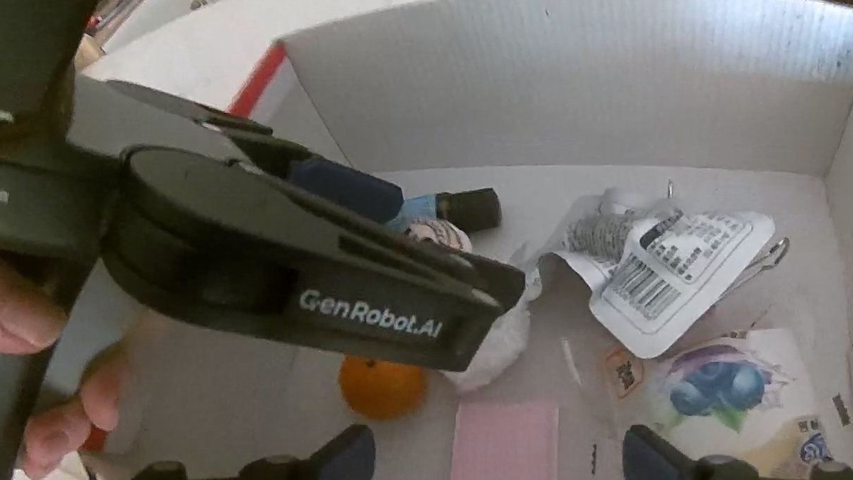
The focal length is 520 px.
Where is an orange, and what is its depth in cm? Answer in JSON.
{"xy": [381, 389], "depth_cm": 21.5}
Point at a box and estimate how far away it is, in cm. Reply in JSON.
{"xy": [794, 110], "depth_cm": 20.8}
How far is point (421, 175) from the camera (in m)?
0.297
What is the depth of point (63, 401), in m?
0.106
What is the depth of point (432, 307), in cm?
11.5
